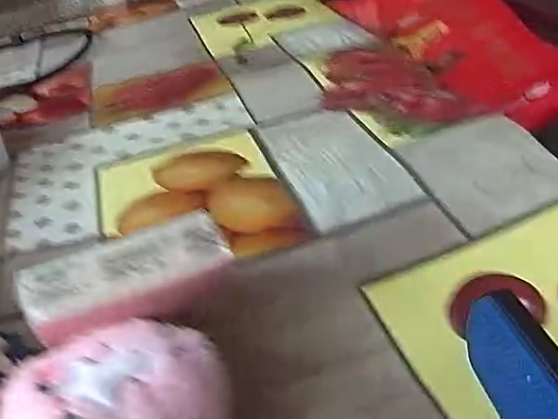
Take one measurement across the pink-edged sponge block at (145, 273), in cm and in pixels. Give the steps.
Real size ≈ 7.2 cm
Opposite edges: (22, 313), (229, 247)
Apparent size = √((229 − 22)² + (313 − 247)²) = 217 px
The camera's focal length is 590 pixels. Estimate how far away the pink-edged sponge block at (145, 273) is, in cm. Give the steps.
Depth = focal length × real size ÷ apparent size = 590 × 7.2 ÷ 217 = 19.6 cm
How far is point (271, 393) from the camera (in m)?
0.183
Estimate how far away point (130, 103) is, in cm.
42.3
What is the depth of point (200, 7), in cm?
61.1
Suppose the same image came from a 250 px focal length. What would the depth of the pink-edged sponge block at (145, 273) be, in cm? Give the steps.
Depth = focal length × real size ÷ apparent size = 250 × 7.2 ÷ 217 = 8.3 cm
